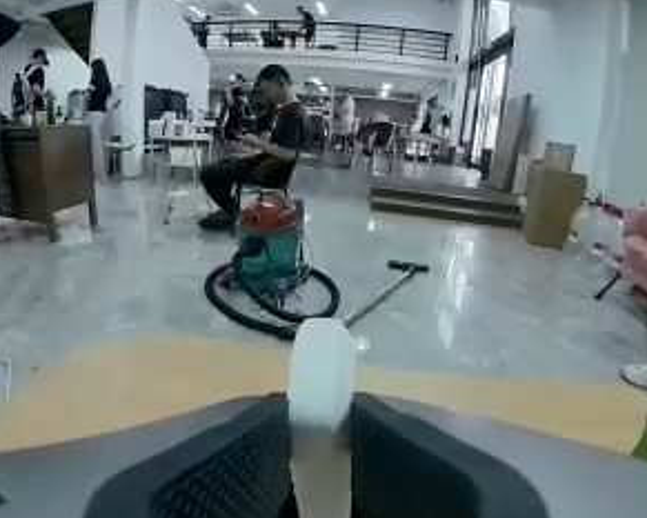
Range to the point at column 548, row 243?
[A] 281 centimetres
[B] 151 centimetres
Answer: A
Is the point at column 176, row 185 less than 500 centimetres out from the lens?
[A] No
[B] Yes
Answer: B
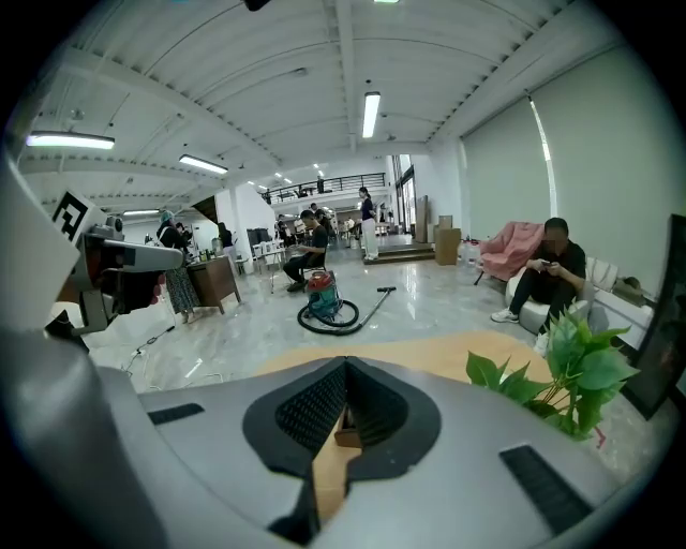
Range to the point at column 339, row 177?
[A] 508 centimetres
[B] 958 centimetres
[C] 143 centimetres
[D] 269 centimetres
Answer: A
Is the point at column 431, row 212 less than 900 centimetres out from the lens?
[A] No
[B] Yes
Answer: B
